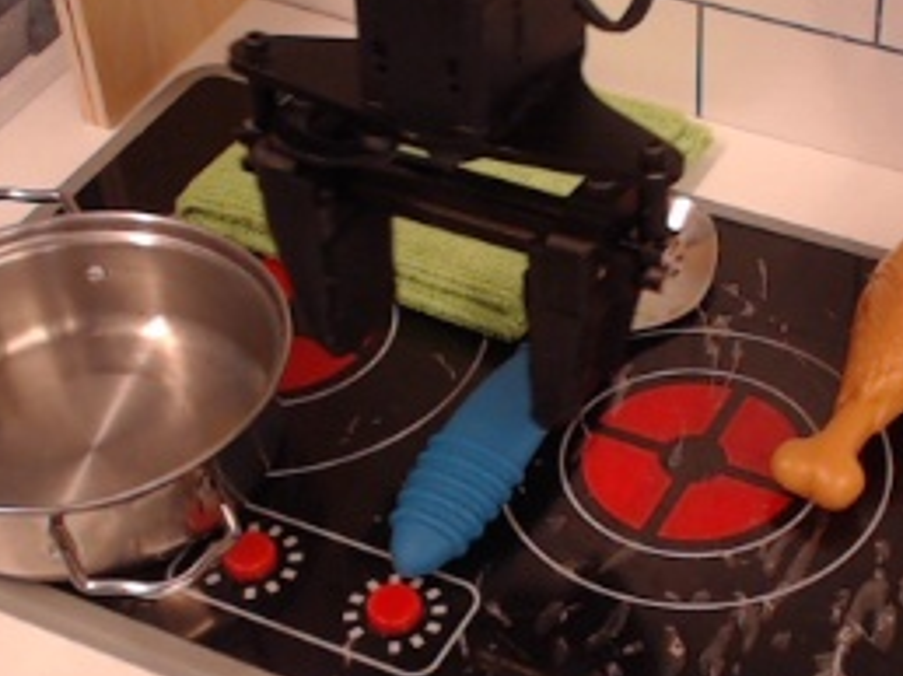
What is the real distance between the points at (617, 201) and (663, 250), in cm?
1.3
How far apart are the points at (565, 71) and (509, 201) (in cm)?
3.0
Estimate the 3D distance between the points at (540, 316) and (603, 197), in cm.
2.8
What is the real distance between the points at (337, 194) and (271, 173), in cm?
1.5
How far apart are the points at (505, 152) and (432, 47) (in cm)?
2.5
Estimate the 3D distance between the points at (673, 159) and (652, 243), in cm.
1.8
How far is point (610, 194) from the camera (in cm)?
42.4
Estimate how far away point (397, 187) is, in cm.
44.2
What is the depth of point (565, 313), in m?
0.43
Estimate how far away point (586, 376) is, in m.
0.46
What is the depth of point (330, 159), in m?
0.45
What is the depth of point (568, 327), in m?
0.43
